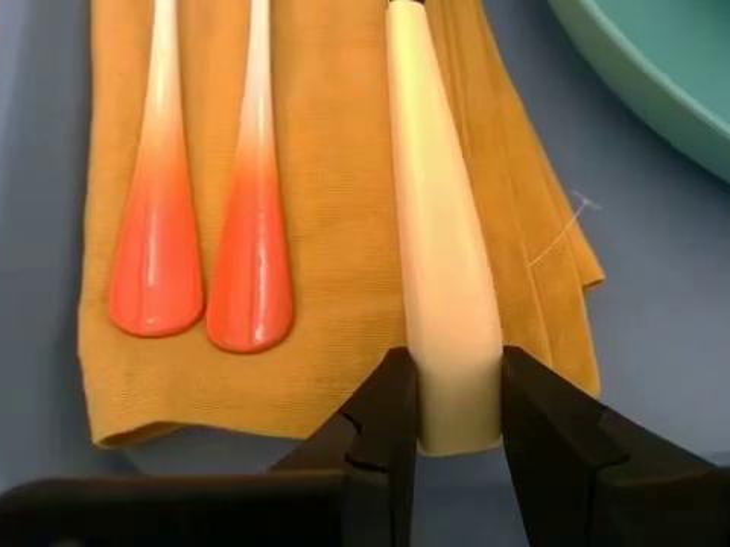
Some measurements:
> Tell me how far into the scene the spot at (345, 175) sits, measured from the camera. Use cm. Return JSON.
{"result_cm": 13.5}
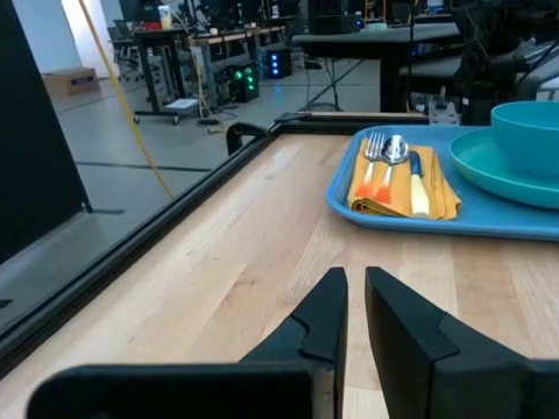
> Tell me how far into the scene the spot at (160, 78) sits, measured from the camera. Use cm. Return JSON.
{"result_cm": 500.6}
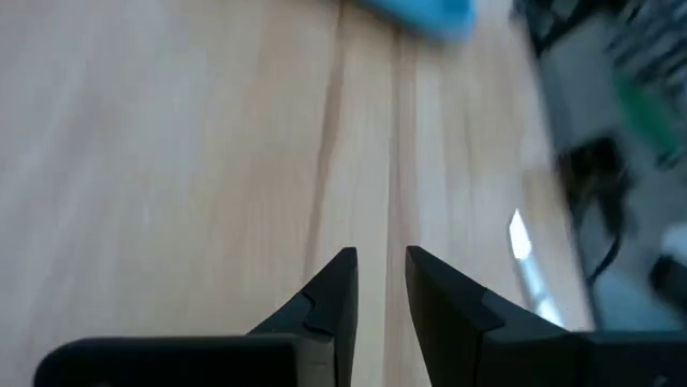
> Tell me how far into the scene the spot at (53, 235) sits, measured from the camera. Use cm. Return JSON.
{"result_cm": 12.8}
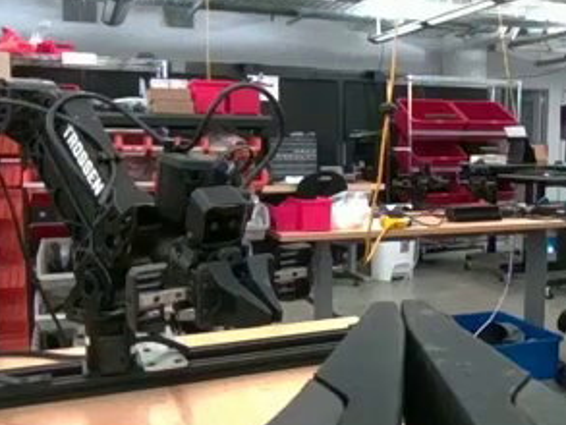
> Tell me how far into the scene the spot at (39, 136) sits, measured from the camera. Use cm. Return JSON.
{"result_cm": 73.2}
